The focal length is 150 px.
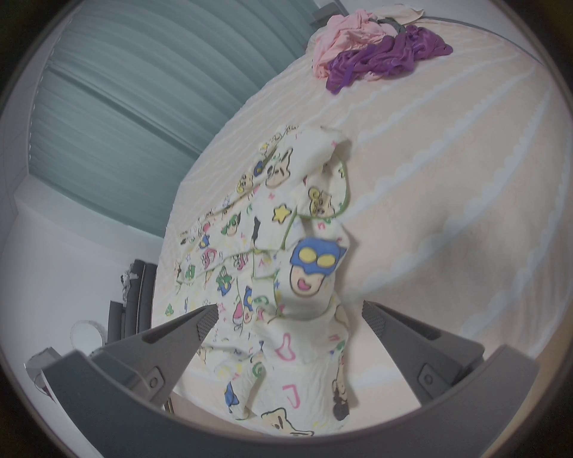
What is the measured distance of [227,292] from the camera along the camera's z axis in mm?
234

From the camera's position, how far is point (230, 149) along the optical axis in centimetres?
54.6

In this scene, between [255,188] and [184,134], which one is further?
[184,134]

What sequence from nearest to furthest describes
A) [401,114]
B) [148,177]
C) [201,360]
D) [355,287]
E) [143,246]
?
1. [355,287]
2. [401,114]
3. [201,360]
4. [148,177]
5. [143,246]

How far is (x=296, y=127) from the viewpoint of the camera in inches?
11.57

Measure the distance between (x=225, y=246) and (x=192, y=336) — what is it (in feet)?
0.772

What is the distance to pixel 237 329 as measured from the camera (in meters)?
0.193

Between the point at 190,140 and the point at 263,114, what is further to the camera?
the point at 190,140

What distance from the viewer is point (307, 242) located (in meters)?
0.125

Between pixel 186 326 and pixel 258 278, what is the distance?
116mm

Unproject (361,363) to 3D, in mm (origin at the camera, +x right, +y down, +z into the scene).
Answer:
(65, 115, 98)

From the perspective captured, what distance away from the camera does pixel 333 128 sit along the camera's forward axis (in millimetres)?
224

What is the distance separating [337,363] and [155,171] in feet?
6.478

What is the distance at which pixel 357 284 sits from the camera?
131 millimetres

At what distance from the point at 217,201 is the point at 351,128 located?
36.9 centimetres

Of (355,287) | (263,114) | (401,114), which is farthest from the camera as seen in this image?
(263,114)

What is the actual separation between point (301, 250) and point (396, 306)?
0.094 meters

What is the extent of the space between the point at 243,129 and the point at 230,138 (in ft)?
0.374

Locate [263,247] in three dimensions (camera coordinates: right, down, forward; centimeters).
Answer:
(-2.6, 2.2, 18.3)

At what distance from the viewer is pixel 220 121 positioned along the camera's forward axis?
3.750 ft

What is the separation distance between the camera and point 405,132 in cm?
14.3

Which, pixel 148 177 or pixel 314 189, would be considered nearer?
pixel 314 189

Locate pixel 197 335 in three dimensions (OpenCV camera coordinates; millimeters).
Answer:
(-47, 57, 65)
